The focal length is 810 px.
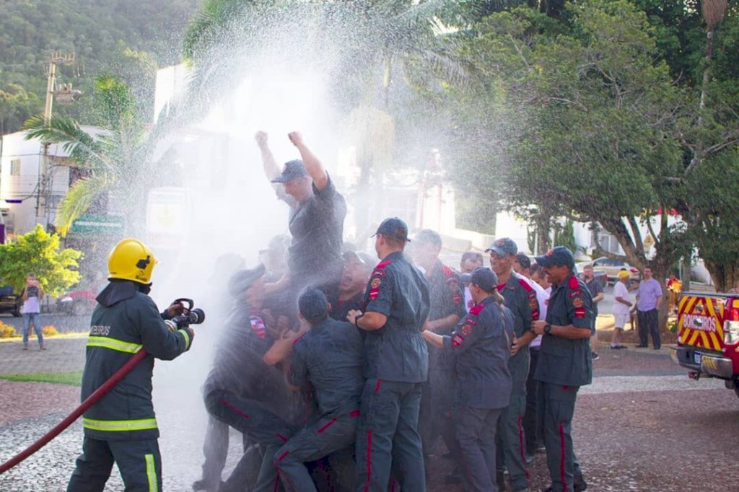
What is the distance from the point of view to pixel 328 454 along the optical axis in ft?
16.6

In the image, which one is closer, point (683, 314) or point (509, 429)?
point (509, 429)

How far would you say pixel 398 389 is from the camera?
4887 millimetres

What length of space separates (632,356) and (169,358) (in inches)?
529

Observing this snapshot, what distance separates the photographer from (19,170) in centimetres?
4588

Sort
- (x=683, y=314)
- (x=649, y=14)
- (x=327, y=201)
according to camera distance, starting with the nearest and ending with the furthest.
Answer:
(x=327, y=201), (x=683, y=314), (x=649, y=14)

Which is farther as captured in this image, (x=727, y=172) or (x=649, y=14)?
(x=649, y=14)

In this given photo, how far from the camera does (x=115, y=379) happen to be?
4188mm

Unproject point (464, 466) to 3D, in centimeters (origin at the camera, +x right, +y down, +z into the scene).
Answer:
(65, 150, 556)

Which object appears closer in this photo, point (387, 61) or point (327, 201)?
point (327, 201)

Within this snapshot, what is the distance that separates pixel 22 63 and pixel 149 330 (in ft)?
204

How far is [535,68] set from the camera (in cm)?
1783

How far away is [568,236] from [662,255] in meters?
2.19

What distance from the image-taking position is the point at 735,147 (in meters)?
17.7

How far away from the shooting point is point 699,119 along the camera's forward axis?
1755 centimetres

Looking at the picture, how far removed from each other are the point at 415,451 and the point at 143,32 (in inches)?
1978

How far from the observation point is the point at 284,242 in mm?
7012

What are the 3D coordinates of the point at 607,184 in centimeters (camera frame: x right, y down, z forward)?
(477, -124, 1634)

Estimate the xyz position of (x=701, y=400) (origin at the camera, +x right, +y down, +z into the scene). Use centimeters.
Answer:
(447, 208, 1096)

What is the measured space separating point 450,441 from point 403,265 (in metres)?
2.11

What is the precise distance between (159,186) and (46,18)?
44.1m

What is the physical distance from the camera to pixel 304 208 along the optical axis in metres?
5.39

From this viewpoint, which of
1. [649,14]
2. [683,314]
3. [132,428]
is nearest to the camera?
[132,428]
